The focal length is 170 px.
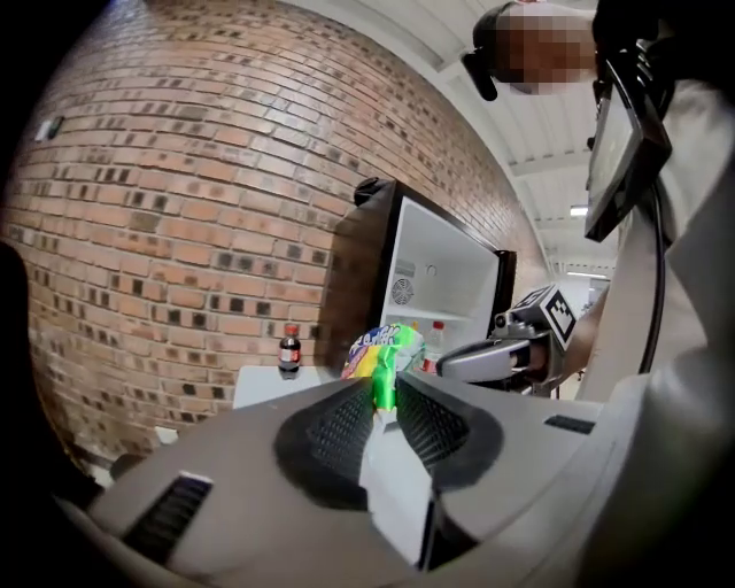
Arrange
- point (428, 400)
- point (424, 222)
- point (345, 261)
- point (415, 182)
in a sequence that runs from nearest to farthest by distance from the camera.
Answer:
point (428, 400), point (424, 222), point (345, 261), point (415, 182)

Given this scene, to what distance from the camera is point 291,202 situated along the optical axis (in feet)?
1.45

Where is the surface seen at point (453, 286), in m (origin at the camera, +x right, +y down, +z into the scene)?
(0.251, -0.009, 0.573)

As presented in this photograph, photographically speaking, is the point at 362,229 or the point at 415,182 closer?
the point at 362,229

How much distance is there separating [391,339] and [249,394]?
1.395 feet

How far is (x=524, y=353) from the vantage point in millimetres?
142

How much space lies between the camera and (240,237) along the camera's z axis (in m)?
0.39

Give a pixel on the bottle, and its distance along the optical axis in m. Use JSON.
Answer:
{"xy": [433, 348], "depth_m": 0.473}

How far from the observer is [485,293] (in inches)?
18.71

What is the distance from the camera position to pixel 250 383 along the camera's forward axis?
0.35 m

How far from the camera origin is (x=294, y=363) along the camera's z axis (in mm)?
417

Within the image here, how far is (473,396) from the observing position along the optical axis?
0.07 m

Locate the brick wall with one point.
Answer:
(173,208)

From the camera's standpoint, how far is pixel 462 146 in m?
0.88

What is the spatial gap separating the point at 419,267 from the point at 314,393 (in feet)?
1.72

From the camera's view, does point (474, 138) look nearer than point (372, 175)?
No

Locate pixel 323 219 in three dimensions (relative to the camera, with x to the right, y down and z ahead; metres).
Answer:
(-0.177, -0.215, 0.502)

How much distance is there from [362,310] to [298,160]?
507 mm

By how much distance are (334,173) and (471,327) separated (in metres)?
0.66
